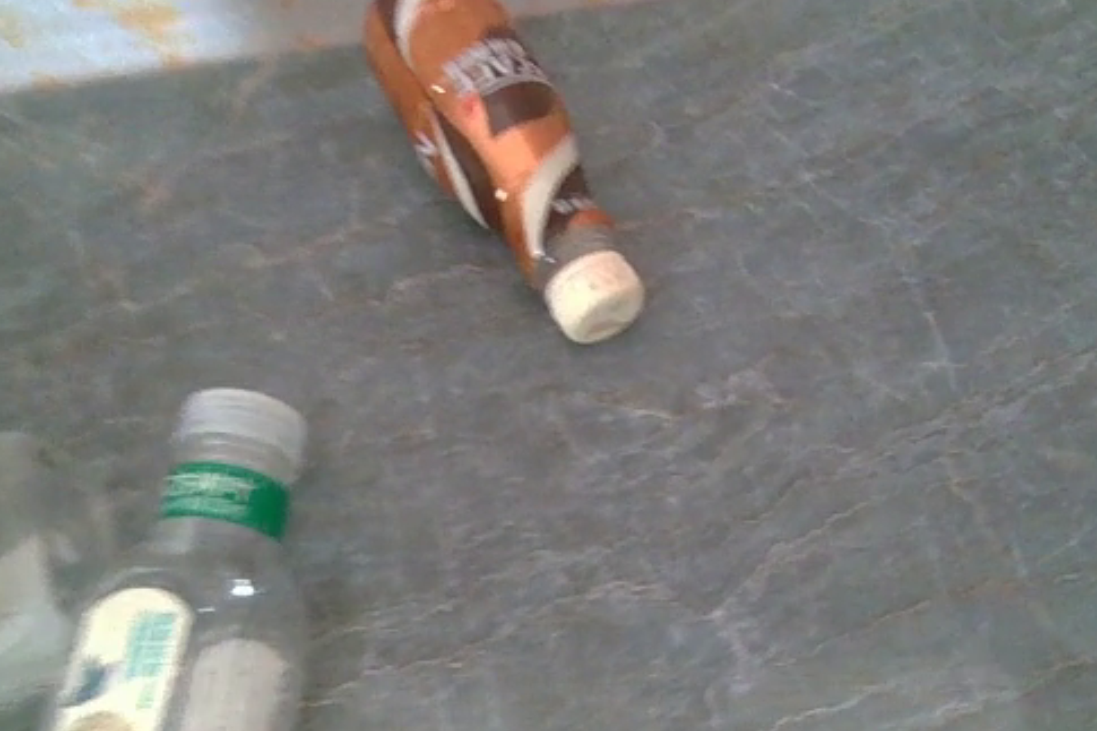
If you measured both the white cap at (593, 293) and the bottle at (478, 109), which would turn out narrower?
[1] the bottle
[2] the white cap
[2] the white cap

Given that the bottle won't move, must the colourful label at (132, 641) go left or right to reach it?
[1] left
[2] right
[2] right

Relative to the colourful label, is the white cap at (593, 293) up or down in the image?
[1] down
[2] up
[2] up

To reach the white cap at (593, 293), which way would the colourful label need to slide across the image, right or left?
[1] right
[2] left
[1] right

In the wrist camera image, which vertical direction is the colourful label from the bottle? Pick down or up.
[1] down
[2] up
[1] down

